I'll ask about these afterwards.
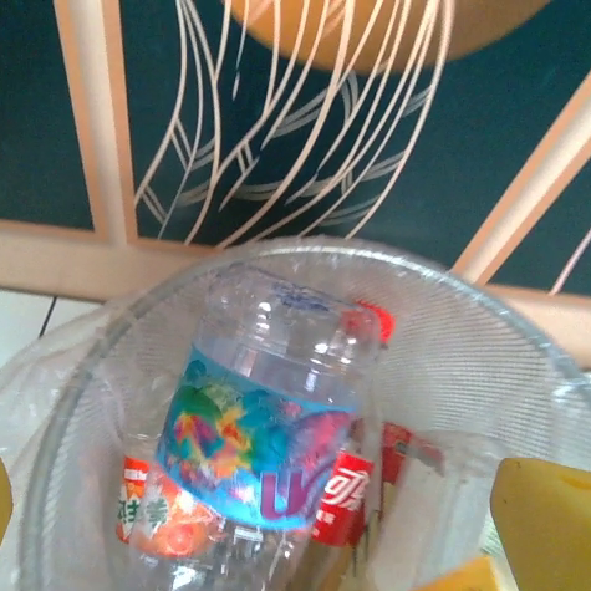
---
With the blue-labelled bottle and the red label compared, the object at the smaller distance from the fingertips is the blue-labelled bottle.
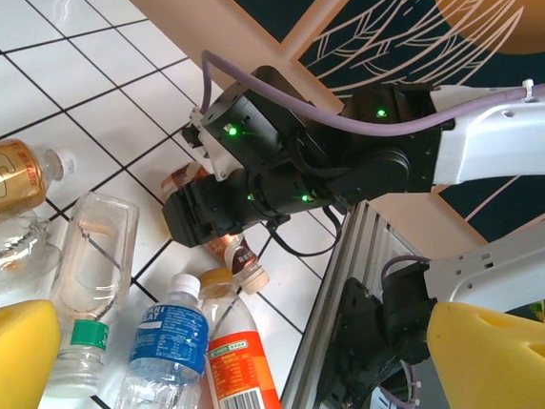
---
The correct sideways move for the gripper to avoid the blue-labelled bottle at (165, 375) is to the right.
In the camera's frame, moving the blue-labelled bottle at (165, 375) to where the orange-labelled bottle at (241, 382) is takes 0.062 metres right, 0.014 metres down and 0.015 metres forward.
